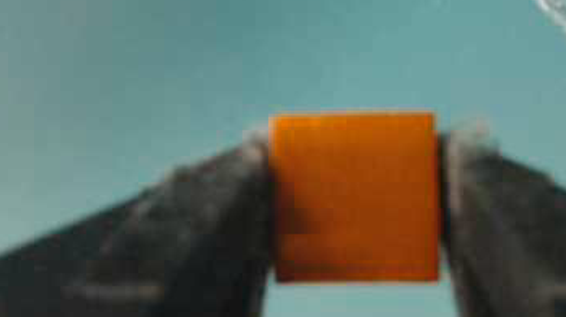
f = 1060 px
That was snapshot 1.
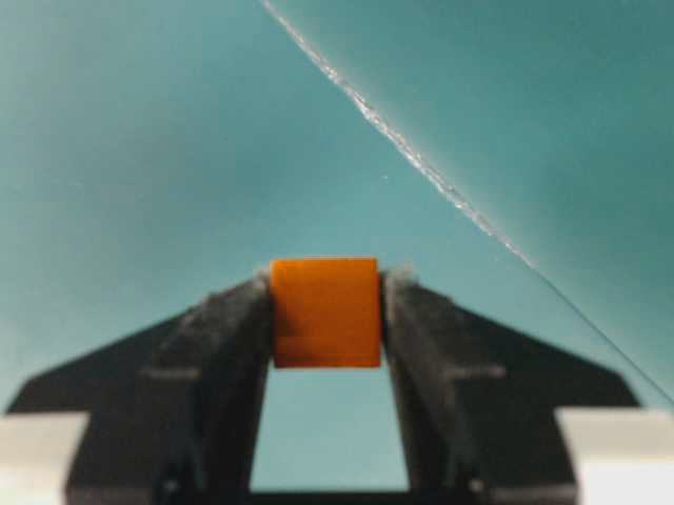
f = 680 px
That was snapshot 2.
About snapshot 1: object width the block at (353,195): 2.2 centimeters
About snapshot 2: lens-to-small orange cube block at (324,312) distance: 13.8 centimeters
